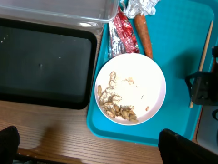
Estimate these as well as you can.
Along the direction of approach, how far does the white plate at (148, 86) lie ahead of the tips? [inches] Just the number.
11.0
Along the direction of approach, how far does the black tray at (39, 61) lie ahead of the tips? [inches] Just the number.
11.4
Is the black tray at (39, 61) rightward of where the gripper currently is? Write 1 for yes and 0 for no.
0
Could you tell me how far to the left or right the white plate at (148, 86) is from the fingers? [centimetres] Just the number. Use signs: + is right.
+15.7
